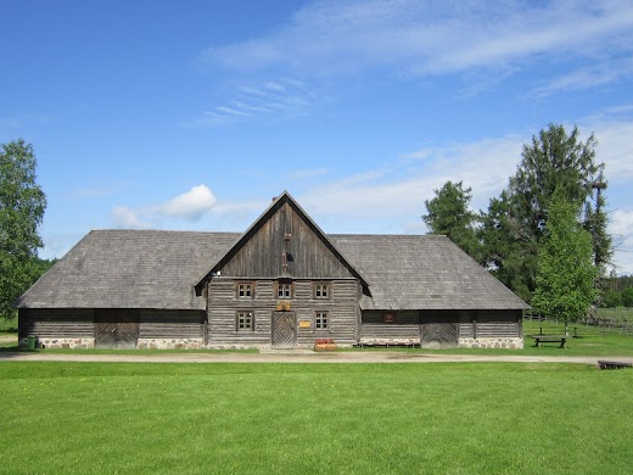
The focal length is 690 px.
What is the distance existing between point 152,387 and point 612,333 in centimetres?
5254

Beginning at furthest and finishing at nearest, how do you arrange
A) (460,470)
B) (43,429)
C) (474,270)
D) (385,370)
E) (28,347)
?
(474,270) → (28,347) → (385,370) → (43,429) → (460,470)

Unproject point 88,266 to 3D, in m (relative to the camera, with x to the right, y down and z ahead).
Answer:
(-14.12, 1.77, 42.28)

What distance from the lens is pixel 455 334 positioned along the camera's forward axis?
42.9 m

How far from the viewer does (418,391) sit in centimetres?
2021

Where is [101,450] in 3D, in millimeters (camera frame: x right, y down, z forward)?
(-4012, 3969, 12701)

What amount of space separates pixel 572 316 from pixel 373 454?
44.7 m

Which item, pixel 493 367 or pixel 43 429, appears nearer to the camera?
pixel 43 429

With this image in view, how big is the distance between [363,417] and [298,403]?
213 cm

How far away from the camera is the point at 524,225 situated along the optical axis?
7462 cm

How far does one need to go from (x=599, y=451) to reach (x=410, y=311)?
28.6 metres

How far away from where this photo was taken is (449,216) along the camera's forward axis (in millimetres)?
76354

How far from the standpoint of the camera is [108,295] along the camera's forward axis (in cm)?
4015

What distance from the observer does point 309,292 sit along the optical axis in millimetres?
41320

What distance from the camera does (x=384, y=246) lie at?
154 feet

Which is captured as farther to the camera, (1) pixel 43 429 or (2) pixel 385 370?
(2) pixel 385 370

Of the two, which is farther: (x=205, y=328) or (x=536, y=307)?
(x=536, y=307)

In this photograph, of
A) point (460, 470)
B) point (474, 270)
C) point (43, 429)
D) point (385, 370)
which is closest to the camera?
point (460, 470)

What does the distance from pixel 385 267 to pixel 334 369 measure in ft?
55.2

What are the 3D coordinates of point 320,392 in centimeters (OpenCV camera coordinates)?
(12, 444, 1966)

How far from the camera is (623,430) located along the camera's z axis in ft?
51.0

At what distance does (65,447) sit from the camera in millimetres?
12813

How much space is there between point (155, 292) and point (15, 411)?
24515 mm
